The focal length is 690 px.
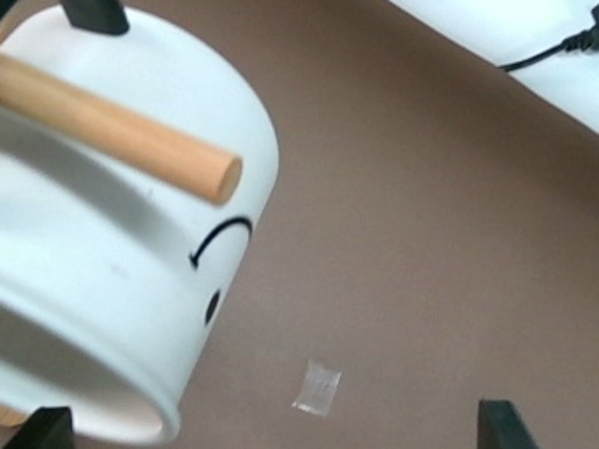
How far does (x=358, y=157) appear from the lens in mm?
486

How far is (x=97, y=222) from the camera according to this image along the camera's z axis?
0.146 m

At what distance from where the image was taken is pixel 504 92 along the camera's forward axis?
1.732 feet

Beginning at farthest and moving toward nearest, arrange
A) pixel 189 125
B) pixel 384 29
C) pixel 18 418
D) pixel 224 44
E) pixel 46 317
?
pixel 384 29 > pixel 224 44 > pixel 18 418 > pixel 189 125 > pixel 46 317

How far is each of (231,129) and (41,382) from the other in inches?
3.79

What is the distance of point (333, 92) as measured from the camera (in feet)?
1.608

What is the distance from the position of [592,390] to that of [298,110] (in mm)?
296

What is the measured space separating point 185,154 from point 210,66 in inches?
2.67

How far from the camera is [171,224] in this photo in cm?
15.8

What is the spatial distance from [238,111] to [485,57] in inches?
16.19

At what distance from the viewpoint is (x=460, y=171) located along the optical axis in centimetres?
50.5

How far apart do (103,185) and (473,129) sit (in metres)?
0.412

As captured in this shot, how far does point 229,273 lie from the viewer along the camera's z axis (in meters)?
0.186

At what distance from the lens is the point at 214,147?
116mm

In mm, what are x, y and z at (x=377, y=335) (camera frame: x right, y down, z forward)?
(53, 74, 467)

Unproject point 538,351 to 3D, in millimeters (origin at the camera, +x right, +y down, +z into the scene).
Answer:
(172, 91, 496)

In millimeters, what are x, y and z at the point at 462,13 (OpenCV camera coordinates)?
(134, -173, 541)

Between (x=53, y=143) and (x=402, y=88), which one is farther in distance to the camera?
(x=402, y=88)

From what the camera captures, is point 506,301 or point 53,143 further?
point 506,301

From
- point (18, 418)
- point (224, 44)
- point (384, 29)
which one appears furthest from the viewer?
point (384, 29)

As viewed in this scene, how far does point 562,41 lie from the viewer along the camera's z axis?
558 mm

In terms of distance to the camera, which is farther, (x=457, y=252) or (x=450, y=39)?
(x=450, y=39)

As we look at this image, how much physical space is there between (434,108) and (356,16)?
3.59 inches
